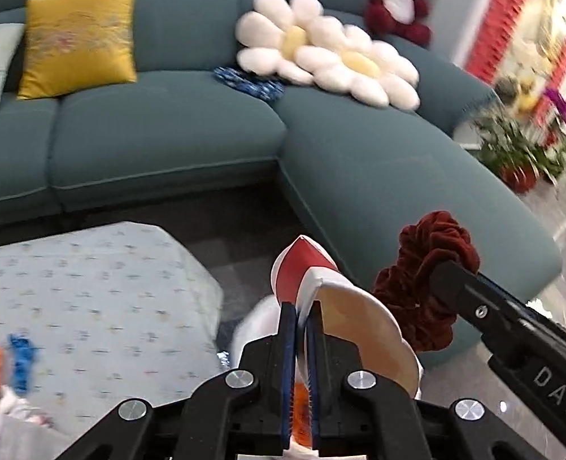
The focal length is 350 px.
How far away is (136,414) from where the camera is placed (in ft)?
0.227

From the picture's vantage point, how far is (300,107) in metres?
1.114

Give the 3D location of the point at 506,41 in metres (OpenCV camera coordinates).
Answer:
(1.278, -1.083, 1.478)

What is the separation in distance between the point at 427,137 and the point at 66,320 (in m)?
1.199

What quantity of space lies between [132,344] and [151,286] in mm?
100

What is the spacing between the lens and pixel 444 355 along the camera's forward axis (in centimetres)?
62.3

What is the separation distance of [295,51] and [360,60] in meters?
0.278

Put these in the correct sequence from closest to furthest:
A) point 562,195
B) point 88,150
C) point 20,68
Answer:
point 88,150, point 20,68, point 562,195

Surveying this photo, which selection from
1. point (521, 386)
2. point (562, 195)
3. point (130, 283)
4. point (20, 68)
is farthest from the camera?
point (562, 195)

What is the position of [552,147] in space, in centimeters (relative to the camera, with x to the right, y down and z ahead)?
(190.1, -57.9, 187.4)

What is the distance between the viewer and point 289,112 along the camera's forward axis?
1094mm

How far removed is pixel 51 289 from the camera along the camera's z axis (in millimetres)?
437

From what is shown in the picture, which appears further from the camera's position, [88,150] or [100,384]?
[88,150]

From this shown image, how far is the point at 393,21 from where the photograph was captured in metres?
1.497

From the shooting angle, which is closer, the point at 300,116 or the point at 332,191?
the point at 332,191

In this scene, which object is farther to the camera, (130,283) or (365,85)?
(365,85)

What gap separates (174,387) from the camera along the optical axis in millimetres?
388

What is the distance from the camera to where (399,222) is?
771mm

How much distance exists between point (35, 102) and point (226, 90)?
665 millimetres

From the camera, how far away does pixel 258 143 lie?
3.300 feet

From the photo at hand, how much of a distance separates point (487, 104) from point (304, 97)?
85.0 centimetres

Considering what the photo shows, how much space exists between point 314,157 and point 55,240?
2.264 ft

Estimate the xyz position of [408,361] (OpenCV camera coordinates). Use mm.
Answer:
(52, 55, 132)
